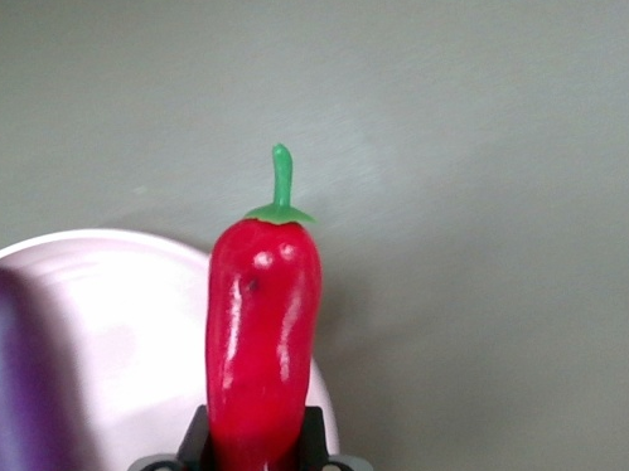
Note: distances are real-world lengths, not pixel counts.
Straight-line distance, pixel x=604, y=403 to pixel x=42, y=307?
About 25.6 cm
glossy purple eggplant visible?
Yep
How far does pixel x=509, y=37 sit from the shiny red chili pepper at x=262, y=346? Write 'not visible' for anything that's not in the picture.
About 18.5 cm
